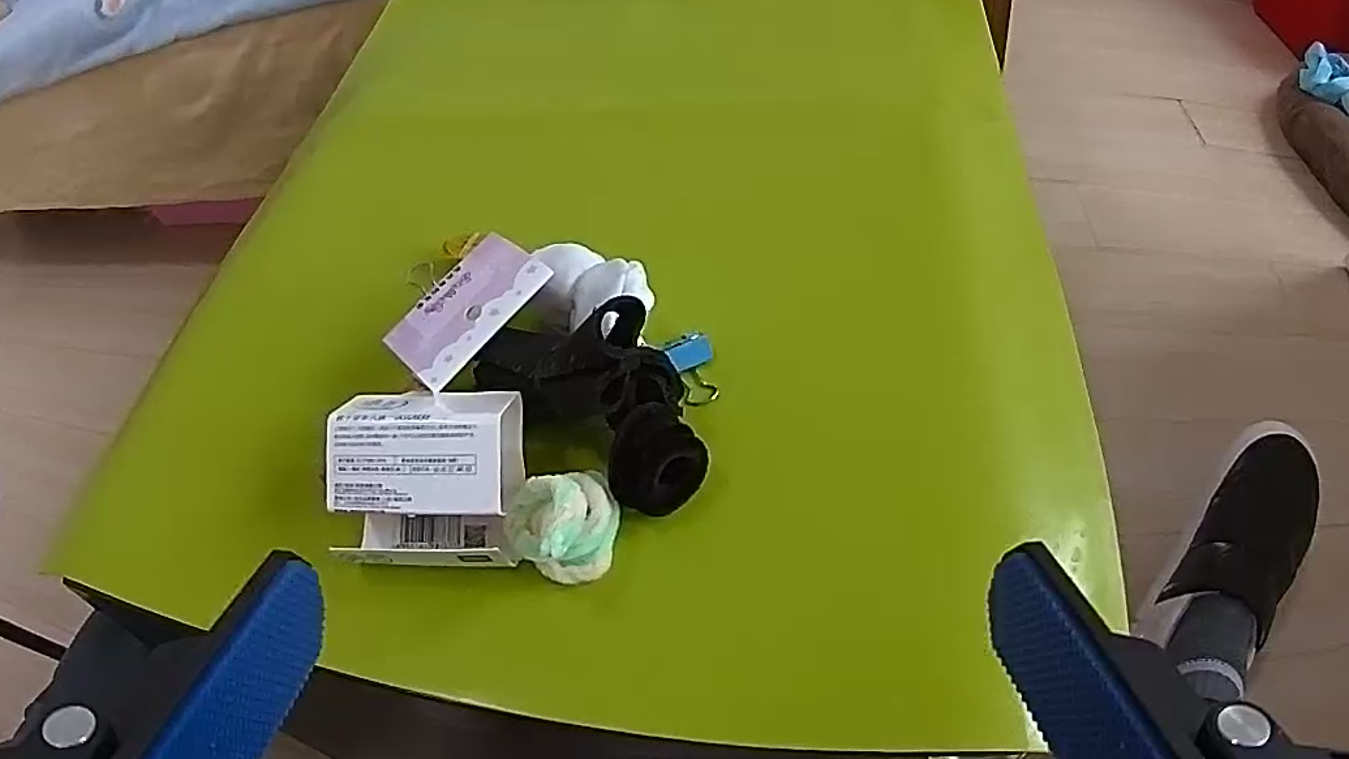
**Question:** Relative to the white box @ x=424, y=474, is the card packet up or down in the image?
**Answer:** up

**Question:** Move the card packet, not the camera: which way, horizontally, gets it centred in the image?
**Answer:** right

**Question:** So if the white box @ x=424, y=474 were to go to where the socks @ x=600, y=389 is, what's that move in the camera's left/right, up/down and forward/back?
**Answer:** right: 0.058 meters; up: 0.028 meters; forward: 0.013 meters

